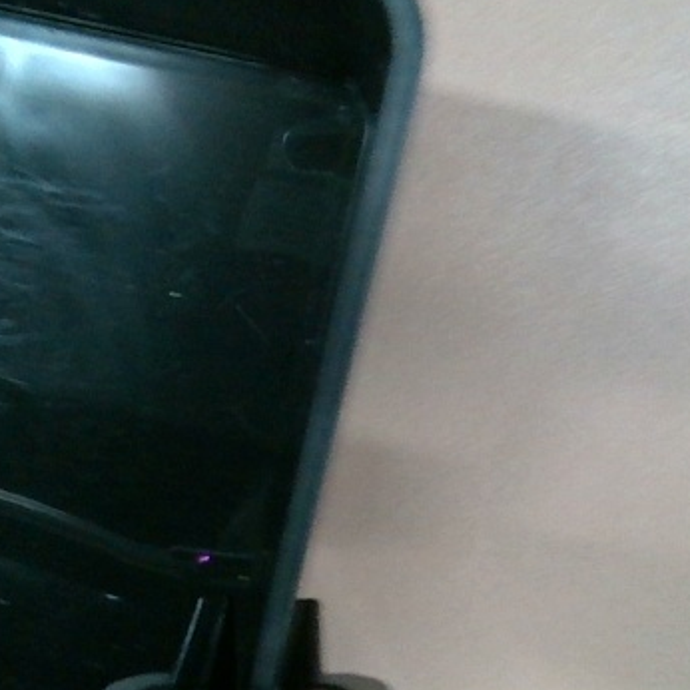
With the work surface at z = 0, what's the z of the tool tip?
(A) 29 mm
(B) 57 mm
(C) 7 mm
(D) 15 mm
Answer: B
